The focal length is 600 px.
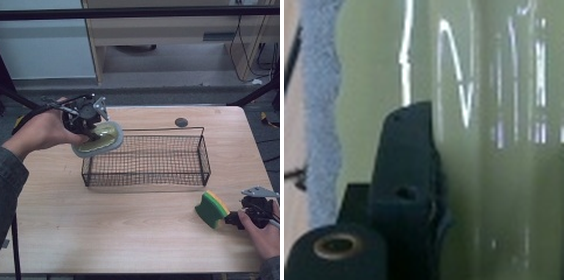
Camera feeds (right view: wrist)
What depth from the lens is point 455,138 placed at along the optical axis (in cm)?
8.7

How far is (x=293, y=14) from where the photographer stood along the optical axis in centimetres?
35.7

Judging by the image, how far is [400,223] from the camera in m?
0.076

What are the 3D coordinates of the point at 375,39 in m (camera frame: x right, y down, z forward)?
(-0.008, -0.017, 0.099)

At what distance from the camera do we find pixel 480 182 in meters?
0.088

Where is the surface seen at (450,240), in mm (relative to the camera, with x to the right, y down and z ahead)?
(4, 15, 89)

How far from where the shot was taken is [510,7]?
0.279ft

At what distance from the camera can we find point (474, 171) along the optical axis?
0.287 feet

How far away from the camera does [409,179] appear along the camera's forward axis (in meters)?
0.079

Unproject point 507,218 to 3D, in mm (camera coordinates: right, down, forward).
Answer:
(12, 11, 88)

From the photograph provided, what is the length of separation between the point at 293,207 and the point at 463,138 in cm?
29.4

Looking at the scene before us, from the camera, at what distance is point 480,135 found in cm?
8.7

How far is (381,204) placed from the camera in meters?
0.075
